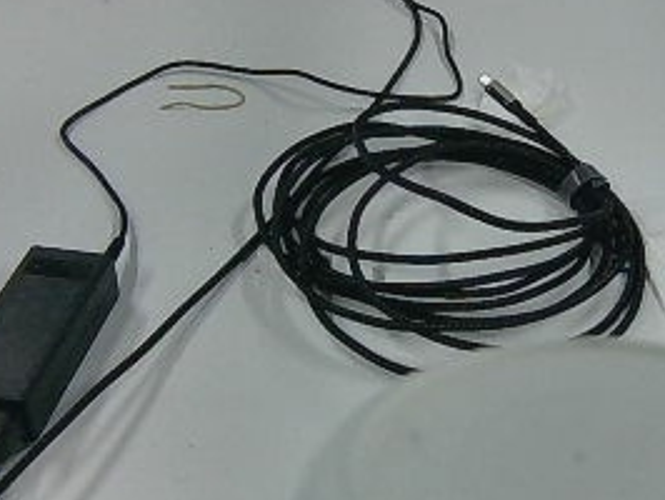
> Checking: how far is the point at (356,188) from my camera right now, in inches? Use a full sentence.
From the lens, the point at (356,188) is about 27.8 in away.
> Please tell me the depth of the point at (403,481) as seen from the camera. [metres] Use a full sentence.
Measured from the camera, the point at (403,481) is 0.114 m away.
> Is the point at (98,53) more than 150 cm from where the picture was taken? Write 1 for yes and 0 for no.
0
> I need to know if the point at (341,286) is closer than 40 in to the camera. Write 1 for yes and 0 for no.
1
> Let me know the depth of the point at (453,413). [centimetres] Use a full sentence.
Seen from the camera, the point at (453,413) lies at a depth of 12.2 cm.
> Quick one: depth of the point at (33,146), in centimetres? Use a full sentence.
The point at (33,146) lies at roughly 76.1 cm from the camera.
